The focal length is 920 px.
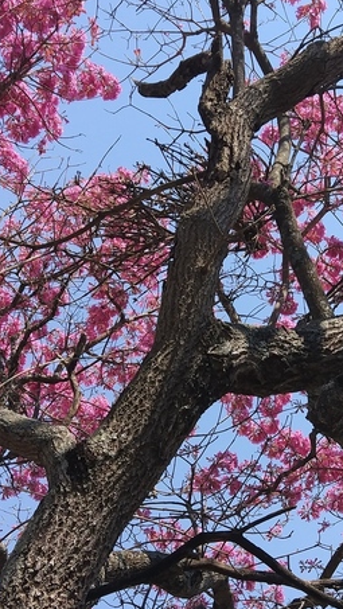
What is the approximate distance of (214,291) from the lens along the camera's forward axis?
3.43 m

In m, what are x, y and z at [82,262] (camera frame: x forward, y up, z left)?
(4.59, 0.21, 0.44)

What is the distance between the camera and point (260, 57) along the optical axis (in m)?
5.56

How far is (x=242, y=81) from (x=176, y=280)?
68.6 inches

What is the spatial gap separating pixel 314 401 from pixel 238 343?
0.69 m

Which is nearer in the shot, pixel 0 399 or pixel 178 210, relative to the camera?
pixel 178 210

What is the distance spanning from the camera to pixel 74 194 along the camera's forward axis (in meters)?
6.02

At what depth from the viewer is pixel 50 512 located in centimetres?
280

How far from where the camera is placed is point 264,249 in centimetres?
487

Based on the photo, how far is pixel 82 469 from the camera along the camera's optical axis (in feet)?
9.50

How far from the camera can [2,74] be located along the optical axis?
5.76 m

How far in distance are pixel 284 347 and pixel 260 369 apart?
0.50 feet

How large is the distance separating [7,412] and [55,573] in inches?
37.7

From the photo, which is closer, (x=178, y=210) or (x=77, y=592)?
(x=77, y=592)

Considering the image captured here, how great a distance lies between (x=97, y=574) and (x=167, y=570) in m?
1.21

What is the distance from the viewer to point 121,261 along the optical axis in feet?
15.3

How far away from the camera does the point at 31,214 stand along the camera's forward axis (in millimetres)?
5765

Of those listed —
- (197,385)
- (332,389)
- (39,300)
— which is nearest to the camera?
(197,385)

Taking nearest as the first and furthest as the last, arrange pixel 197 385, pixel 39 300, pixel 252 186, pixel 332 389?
pixel 197 385 → pixel 332 389 → pixel 252 186 → pixel 39 300

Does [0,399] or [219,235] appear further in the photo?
[0,399]

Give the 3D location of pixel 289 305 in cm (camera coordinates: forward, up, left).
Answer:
(630, -1, -81)

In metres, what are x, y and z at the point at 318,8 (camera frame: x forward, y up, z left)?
(7.31, 2.34, -1.16)

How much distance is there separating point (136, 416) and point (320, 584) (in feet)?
4.89
